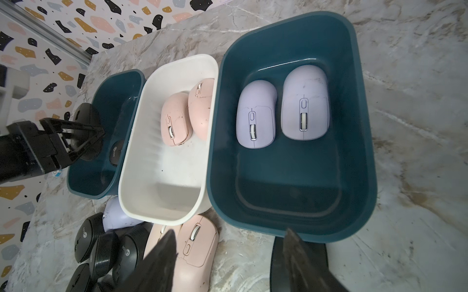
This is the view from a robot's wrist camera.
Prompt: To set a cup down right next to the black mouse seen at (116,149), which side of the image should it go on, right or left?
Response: left

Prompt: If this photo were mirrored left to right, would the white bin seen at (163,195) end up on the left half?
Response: no

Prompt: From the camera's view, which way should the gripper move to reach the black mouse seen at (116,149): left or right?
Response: left

